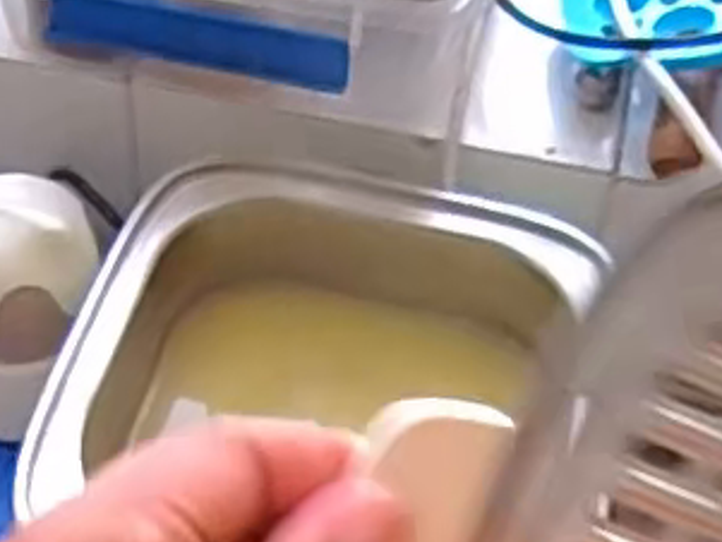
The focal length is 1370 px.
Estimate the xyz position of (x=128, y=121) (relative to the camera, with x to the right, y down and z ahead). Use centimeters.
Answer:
(-11.9, -7.7, 69.2)

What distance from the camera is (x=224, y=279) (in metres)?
0.646

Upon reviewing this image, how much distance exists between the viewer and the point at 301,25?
62.8 centimetres

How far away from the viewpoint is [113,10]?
0.643 m

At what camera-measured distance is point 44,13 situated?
652 millimetres

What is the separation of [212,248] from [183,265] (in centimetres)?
1.9

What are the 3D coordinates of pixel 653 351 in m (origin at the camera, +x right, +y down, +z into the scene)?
(0.062, 0.017, 0.298)

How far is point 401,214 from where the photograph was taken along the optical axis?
2.150ft

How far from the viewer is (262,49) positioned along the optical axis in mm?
640

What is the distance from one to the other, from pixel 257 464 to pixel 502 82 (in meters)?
0.488

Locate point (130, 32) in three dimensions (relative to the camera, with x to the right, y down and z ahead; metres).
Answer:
(-0.111, -0.115, 0.648)

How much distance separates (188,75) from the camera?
2.218 feet

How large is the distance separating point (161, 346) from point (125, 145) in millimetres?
131

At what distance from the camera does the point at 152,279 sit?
589mm

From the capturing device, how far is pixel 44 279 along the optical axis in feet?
1.975
